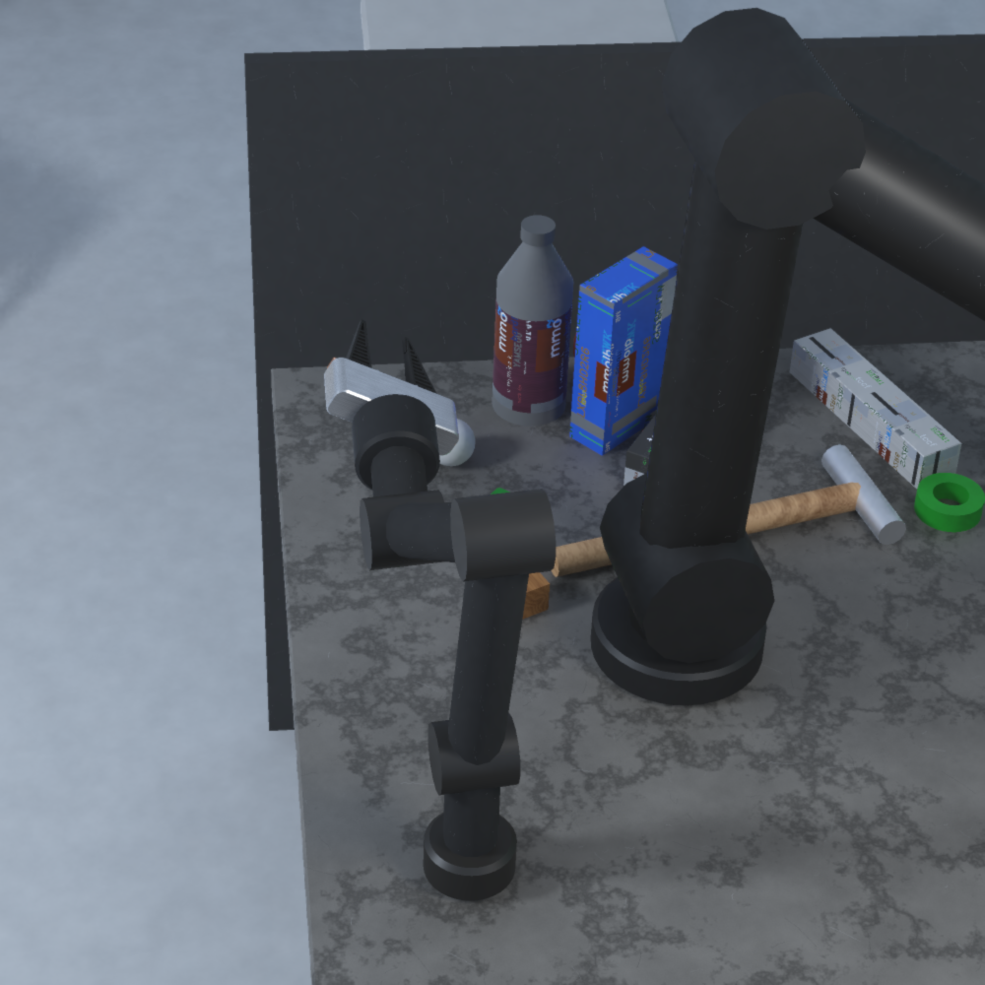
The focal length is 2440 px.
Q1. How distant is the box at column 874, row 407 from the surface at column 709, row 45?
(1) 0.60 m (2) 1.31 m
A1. 1

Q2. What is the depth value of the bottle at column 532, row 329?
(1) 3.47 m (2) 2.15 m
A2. 2

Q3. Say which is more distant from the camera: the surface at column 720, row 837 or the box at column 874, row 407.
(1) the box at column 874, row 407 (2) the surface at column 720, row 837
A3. 1

